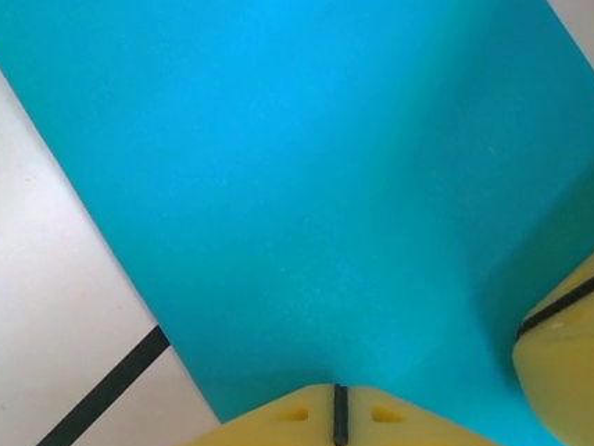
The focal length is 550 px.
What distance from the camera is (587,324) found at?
7.4 cm

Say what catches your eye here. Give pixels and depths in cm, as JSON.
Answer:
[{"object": "sheet", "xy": [308, 128], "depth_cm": 10.1}]

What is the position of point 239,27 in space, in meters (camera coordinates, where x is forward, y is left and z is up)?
(0.101, 0.011, 0.036)

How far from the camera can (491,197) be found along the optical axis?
10.3cm

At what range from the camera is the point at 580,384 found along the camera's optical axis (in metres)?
0.076

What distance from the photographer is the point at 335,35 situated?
103 mm

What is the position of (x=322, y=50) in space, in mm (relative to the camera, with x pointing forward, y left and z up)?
(103, -5, 32)

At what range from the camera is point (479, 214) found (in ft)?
0.337

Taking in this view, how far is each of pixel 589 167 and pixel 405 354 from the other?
53 millimetres

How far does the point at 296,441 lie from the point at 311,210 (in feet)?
0.135

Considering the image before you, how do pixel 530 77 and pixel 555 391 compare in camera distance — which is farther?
pixel 530 77

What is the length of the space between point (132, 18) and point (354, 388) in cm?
7.5

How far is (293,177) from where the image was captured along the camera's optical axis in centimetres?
10.0

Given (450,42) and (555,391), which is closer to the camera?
(555,391)

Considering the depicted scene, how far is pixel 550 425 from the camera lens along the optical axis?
0.089 meters

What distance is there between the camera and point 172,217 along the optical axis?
9.7 centimetres

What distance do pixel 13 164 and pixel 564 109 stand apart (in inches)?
4.07
